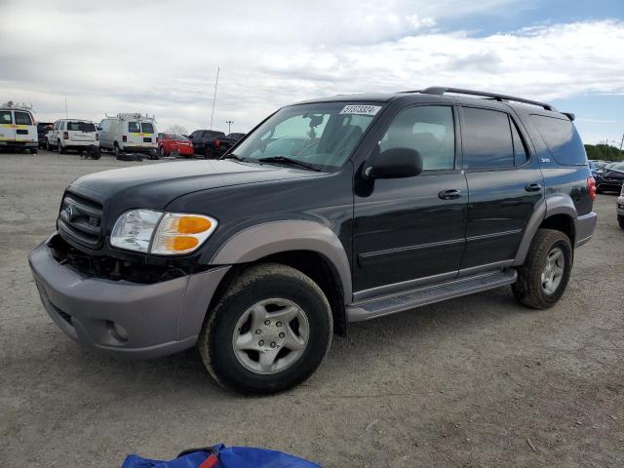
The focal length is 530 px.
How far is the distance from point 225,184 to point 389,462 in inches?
65.0

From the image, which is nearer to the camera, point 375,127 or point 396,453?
point 396,453

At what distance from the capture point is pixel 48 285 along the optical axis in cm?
291

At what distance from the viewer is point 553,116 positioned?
501 centimetres

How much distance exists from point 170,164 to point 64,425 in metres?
1.87

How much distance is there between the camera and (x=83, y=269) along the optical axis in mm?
2922

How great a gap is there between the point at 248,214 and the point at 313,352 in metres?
0.91

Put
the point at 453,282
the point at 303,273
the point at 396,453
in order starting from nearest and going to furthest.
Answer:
the point at 396,453, the point at 303,273, the point at 453,282

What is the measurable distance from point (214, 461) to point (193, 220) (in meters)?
1.21

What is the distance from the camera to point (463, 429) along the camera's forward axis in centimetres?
281

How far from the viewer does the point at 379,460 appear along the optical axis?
8.27ft

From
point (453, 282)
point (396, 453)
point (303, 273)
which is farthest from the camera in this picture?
point (453, 282)

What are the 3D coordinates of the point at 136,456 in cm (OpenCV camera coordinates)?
(-67, 85, 203)

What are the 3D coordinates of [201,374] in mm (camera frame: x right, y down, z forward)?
(-689, 877, 3299)

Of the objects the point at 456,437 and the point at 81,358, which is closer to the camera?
the point at 456,437

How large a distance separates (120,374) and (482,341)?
2.60 metres

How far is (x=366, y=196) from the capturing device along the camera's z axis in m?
3.30

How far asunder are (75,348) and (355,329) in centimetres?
203

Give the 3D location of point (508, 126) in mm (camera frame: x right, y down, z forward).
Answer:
(1648, -904, 4445)

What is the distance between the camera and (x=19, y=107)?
79.2 ft

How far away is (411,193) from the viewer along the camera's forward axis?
3.53 meters

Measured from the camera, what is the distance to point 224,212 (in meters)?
2.77

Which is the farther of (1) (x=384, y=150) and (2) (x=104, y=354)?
(1) (x=384, y=150)
